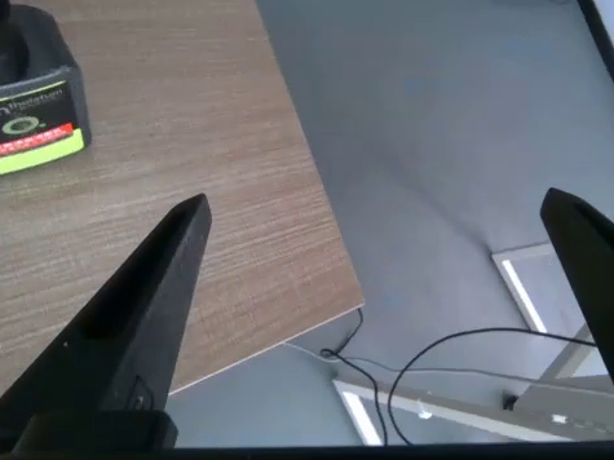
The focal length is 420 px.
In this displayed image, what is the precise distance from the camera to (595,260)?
9.0 centimetres

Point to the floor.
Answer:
(440, 300)

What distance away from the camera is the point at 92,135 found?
29.7cm

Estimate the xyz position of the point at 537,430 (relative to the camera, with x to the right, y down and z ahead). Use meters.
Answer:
(0.321, 0.280, 0.560)

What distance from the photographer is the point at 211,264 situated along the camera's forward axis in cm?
31.1

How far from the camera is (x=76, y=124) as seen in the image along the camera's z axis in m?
0.254

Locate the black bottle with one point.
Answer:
[8, 106]

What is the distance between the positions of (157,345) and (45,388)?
0.83 inches

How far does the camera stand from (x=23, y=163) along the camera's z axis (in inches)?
10.47

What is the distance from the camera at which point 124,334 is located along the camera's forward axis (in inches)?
3.01

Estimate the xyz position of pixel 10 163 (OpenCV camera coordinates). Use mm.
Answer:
(-172, -39, 259)

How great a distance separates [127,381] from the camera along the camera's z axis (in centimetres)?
7.4

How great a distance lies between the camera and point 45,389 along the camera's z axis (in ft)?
0.222
